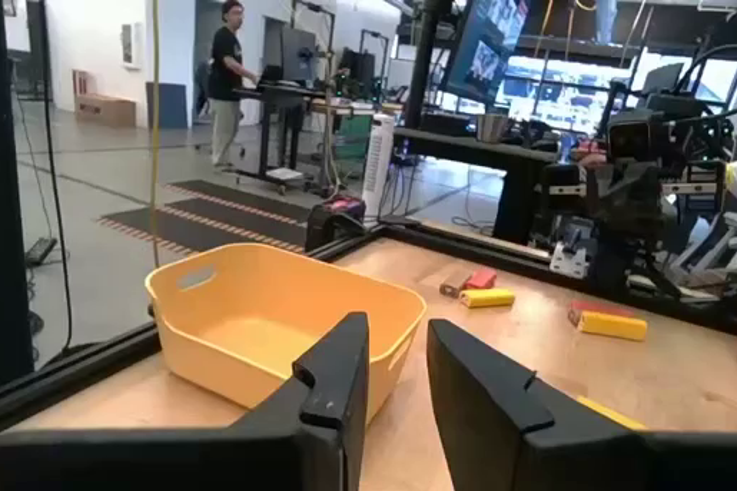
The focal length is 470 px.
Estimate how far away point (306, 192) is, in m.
4.567
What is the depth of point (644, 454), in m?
0.039
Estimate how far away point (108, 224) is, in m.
3.070
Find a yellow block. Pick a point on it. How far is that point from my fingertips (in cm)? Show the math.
Where the fingertips would meet: at (406, 343), depth ≈ 11.0 cm
Yellow block: at (606, 324), depth ≈ 56.0 cm
Forward = object depth - fingertip depth = 56.0 - 11.0 = 45.0 cm
Right of the fingertips ≈ 28.5 cm
Down from the fingertips ≈ 5.6 cm
Straight-line distance = √(forward² + right² + down²) = √(45.0² + 28.5² + 5.6²) = 53.6 cm
